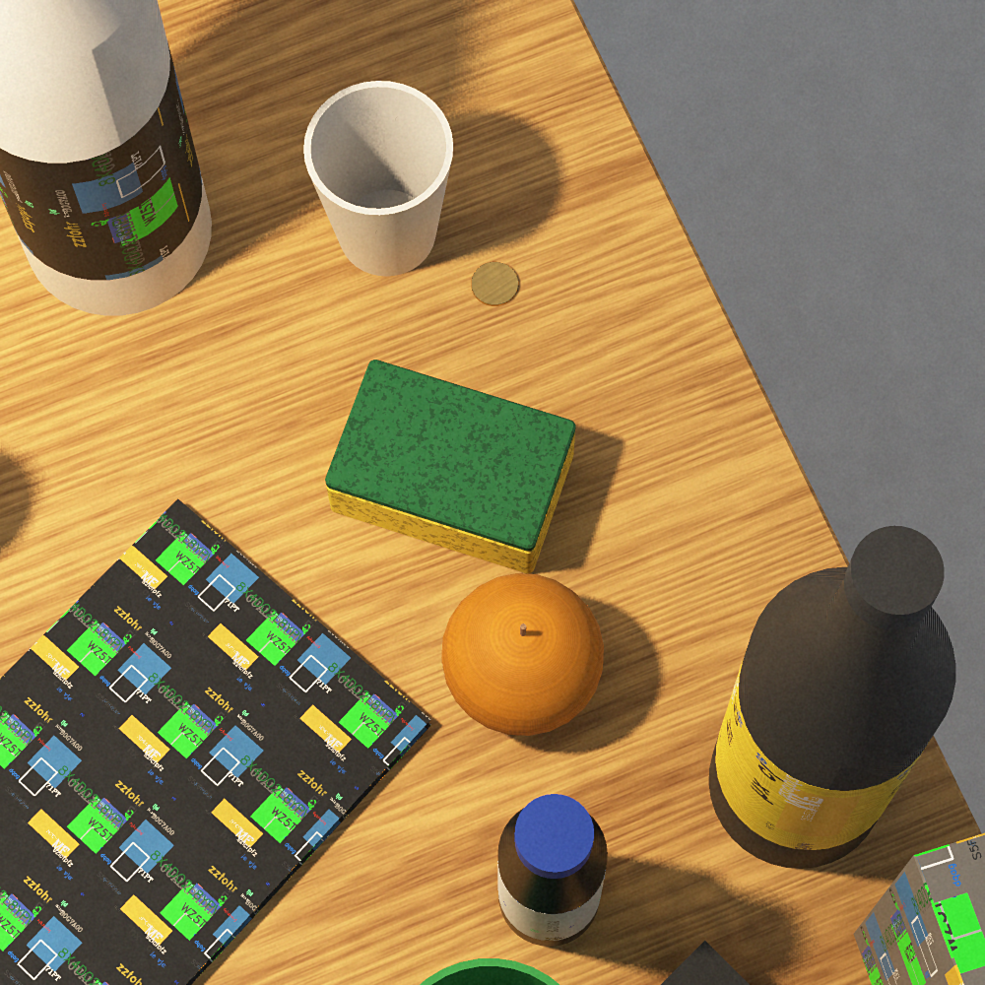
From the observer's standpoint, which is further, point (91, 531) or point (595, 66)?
point (595, 66)

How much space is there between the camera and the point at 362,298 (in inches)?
46.17

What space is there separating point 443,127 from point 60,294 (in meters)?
0.198

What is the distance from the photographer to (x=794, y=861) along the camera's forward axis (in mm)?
1069

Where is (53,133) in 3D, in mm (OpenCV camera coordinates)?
(-174, -142, 1000)

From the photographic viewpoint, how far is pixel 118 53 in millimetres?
971

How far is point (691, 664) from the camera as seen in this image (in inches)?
43.83

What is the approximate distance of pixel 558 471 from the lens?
1.103m

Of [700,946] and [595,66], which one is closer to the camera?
[700,946]

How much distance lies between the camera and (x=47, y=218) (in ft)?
3.535

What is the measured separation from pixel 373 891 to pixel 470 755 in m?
0.072

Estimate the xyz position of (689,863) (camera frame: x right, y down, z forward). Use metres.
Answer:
(0.084, 0.159, 1.084)

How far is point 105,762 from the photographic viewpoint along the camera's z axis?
42.91 inches

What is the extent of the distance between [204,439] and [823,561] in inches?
11.22

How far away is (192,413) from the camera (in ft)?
3.787

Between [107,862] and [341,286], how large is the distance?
11.32 inches
